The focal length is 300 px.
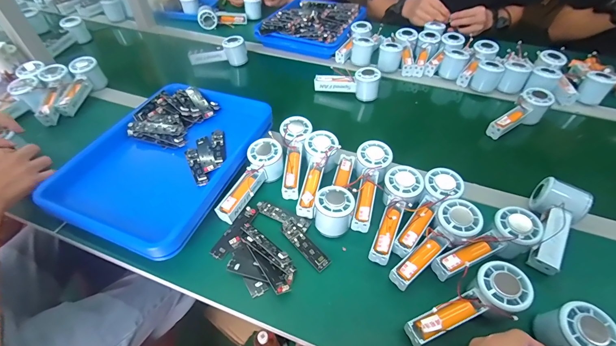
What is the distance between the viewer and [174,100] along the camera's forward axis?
1.960 ft

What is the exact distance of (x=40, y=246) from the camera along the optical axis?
0.628 meters

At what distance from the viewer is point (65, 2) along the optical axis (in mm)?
1033

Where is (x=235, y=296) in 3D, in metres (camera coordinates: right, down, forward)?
(-0.096, 0.164, 0.391)

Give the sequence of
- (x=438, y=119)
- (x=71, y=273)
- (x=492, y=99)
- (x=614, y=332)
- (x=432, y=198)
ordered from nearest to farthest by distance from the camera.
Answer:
(x=614, y=332) → (x=432, y=198) → (x=71, y=273) → (x=492, y=99) → (x=438, y=119)

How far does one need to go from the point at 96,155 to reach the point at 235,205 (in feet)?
0.886

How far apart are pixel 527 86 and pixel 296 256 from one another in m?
0.661

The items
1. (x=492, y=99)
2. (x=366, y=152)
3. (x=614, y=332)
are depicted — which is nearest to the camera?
(x=614, y=332)

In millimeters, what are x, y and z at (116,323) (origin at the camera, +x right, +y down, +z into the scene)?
(-339, 267, 524)

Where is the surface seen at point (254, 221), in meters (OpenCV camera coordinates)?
(-0.085, 0.078, 0.470)

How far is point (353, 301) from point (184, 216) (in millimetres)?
271

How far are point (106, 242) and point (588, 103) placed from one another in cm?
101.4

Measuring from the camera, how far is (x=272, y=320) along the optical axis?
378 millimetres

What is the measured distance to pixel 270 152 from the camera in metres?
0.498

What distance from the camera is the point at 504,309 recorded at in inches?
13.16

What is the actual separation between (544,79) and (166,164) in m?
0.809

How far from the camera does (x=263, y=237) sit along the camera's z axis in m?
0.444

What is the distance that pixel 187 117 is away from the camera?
0.571 meters

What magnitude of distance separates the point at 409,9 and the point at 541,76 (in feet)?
1.387

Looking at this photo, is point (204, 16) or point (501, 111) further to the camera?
point (204, 16)

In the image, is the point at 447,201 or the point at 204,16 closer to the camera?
the point at 447,201

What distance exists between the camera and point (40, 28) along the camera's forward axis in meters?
0.910
